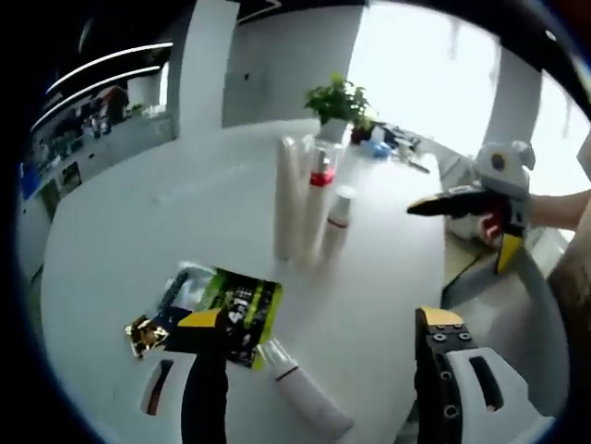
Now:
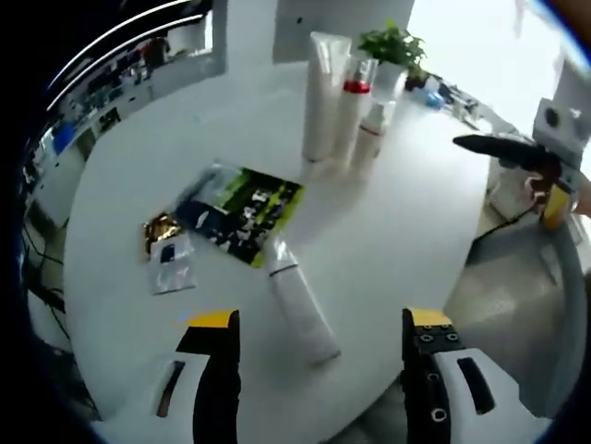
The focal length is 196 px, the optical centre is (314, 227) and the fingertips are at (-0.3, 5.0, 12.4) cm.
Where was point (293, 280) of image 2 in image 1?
[299, 380]
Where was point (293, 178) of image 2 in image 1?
[268, 277]
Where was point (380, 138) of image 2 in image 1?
[347, 228]
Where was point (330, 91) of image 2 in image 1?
[298, 191]
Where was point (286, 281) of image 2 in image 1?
[294, 383]
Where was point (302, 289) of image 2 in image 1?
[309, 387]
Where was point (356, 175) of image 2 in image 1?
[327, 263]
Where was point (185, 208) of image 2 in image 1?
[166, 314]
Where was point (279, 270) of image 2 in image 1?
[284, 375]
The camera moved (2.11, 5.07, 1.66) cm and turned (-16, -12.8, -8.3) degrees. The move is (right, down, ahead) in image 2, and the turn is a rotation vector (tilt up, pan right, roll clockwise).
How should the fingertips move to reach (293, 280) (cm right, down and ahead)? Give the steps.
In image 1: (299, 380)
Lens distortion: too large to triangulate
Depth by eye ≈ 15.5 cm
Right of the camera = (x - centre x) × depth / focal length = (293 - 314) × 15.5 / 196 = -1.7 cm
Down from the camera = (y - centre y) × depth / focal length = (280 - 227) × 15.5 / 196 = 4.2 cm
From the fingertips = (right, down, depth) - fingertips = (-1.7, 4.2, 15.5) - (-0.3, 5.0, 12.4) = (-1.4, -0.8, 3.1) cm
Between the fingers? no
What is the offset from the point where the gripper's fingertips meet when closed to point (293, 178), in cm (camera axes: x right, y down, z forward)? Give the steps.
In image 1: (268, 277)
Lens distortion: small
Without the rotation = (268, 277) rotated by (16, 12.8, 8.3) degrees = (311, 217)
Disparity in y = 217 - 178 = 39 px
Pixels from centre = 217 - 227 = -10 px
Depth = (focal length × move down - pixels from centre × move ahead) / disparity = (196 × 5.07 - (-10) × 1.66) / 39 = (993.72 - (-16.6)) / 39 = 1010.32 / 39 = 25.9 cm
Right of the camera ≈ -2.9 cm
Down from the camera ≈ -6.6 cm
From the fingertips = (right, down, depth) - fingertips = (-2.9, -6.6, 25.9) - (-0.3, 5.0, 12.4) = (-2.6, -11.6, 13.5) cm
Between the fingers? no
